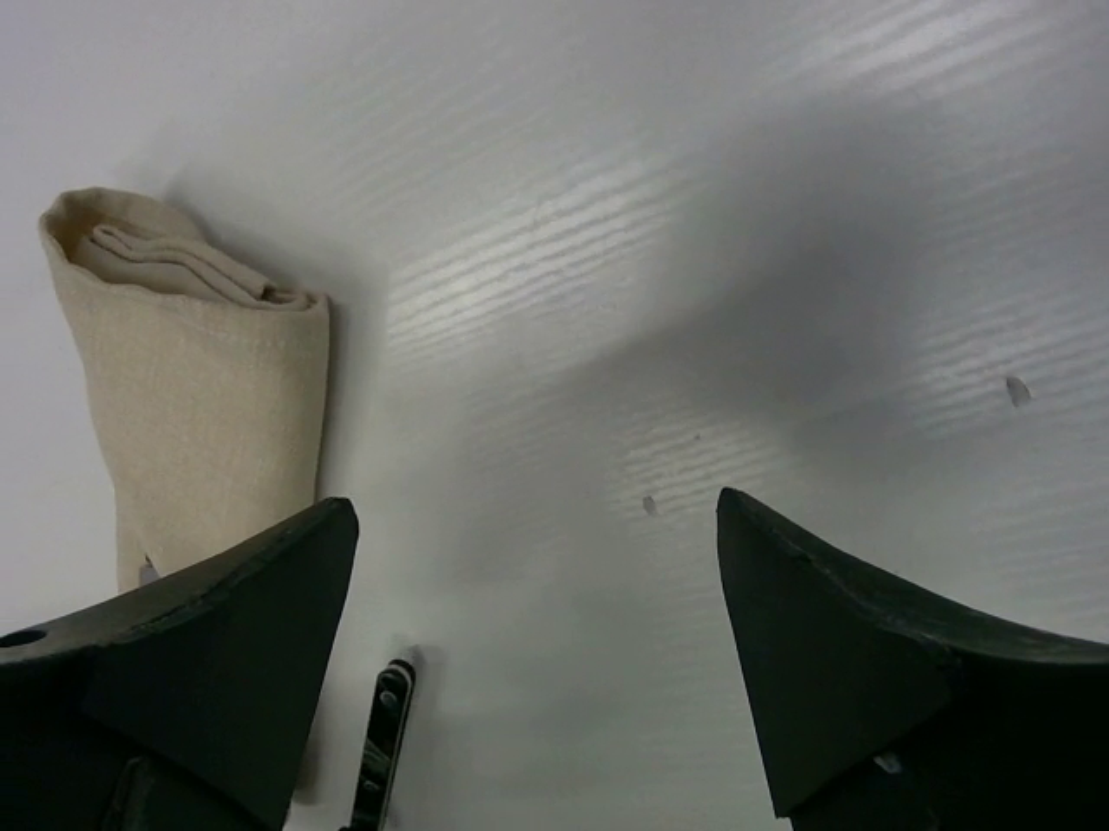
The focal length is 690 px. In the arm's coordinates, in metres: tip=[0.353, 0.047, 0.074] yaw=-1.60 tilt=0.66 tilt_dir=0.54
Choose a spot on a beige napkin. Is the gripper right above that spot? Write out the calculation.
Beige napkin: pixel (201, 355)
Going straight down, the gripper lands at: (603, 439)
Error right in the image ~ -0.113 m
Error up in the image ~ 0.022 m
Image right, in the arm's axes = (cos(yaw), sin(yaw)) = (cos(-1.60), sin(-1.60)) = (-0.029, -1.000)
Image up, in the arm's axes = (-sin(yaw), cos(yaw)) = (1.000, -0.029)
Move = error right * image right + error up * image up = -0.113 * (-0.029, -1.000) + 0.022 * (1.000, -0.029) = (0.025, 0.112) m
Target = tip + move = (0.353, 0.047) + (0.025, 0.112) = (0.378, 0.159) m
Distance to move = sqrt(0.025**2 + 0.112**2) = 0.115 m
Lined up (within 0.02 m)? 0.115 >= 0.02, so no
